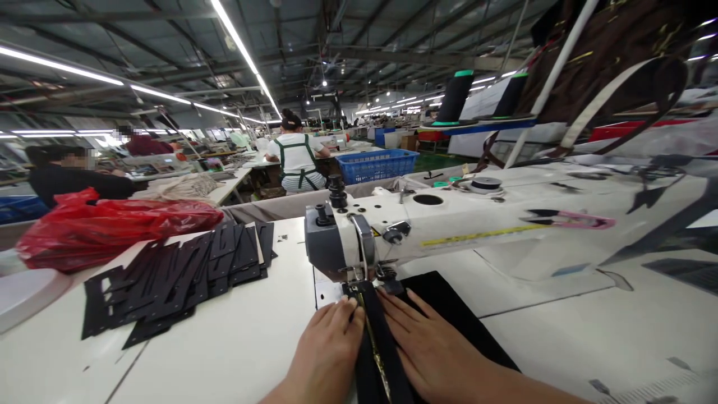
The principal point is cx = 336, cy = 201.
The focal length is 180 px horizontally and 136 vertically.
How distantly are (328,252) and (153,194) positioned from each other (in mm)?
1079

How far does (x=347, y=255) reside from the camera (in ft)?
0.587

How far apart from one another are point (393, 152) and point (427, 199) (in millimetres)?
1865

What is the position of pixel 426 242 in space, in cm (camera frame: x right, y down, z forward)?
(9.5, 5.7, 18.4)

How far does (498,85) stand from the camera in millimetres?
520

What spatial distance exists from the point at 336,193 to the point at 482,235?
0.553 ft

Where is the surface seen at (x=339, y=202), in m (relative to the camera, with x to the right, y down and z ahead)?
(0.003, 0.001, 0.192)

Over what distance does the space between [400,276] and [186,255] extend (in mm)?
492

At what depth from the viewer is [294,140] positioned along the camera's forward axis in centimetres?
141.0

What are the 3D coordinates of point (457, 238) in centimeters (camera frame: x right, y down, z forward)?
(12.9, 5.1, 18.6)

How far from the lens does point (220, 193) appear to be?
3.590 feet

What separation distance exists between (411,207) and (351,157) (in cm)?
168.8

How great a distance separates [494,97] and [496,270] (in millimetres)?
642

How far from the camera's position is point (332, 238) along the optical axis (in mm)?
167

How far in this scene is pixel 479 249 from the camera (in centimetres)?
35.7

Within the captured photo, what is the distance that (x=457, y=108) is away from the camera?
16.03 inches

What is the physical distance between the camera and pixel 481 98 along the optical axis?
1.745 feet

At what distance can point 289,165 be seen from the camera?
4.713ft
